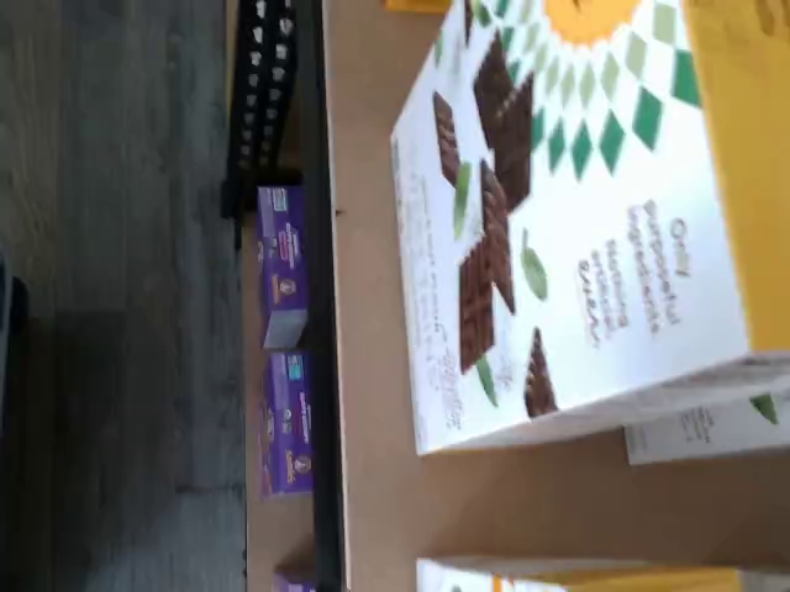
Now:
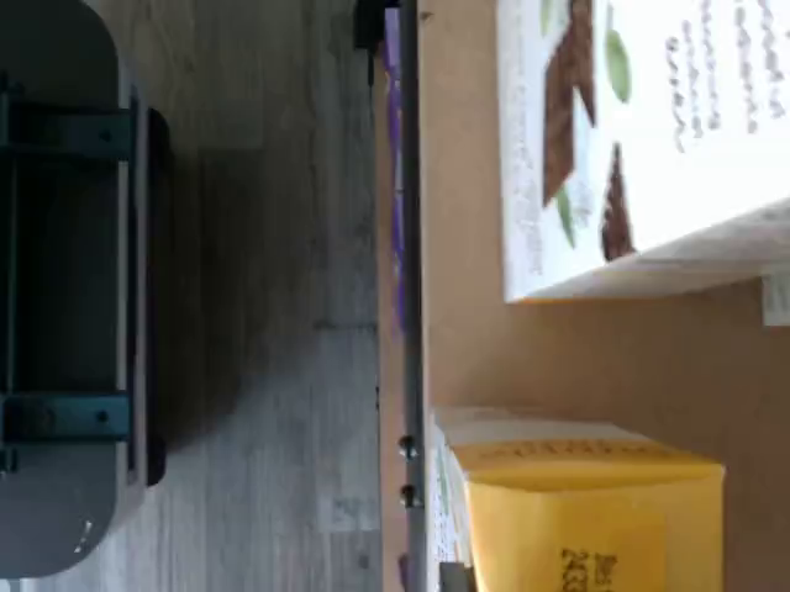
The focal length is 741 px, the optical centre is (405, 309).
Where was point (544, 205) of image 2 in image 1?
[463, 371]
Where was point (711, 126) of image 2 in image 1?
[621, 324]
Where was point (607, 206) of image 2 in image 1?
[530, 375]
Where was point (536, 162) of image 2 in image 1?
[452, 336]
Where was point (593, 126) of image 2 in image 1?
[512, 313]
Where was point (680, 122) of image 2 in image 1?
[594, 319]
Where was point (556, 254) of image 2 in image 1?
[476, 412]
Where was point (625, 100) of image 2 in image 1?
[543, 298]
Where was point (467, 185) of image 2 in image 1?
[380, 352]
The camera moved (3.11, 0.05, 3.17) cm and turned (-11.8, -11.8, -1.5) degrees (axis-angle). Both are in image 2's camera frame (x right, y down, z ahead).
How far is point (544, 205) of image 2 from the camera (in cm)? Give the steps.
Match in image 1: (463, 371)
Lens distortion: small
Without the rotation = (463, 371) rotated by (11.8, 11.8, 1.5) degrees = (623, 220)
Shift in x = 623 - 544 = 79 px
Pixels from centre = 623 - 405 = 218 px
Depth = (focal length * move right - pixels from centre * move ahead) / shift = (741 * 3.11 - 218 * 3.17) / 79 = (2304.51 - 691.06) / 79 = 1613.45 / 79 = 20.4 cm
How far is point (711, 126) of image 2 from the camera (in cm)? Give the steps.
Match in image 1: (621, 324)
Lens distortion: small
Without the rotation = (621, 324) rotated by (11.8, 11.8, 1.5) degrees = (808, 172)
Shift in x = 808 - 711 = 97 px
Pixels from centre = 808 - 405 = 403 px
Depth = (focal length * move right - pixels from centre * move ahead) / shift = (741 * 3.11 - 403 * 3.17) / 97 = (2304.51 - 1277.51) / 97 = 1027 / 97 = 10.6 cm
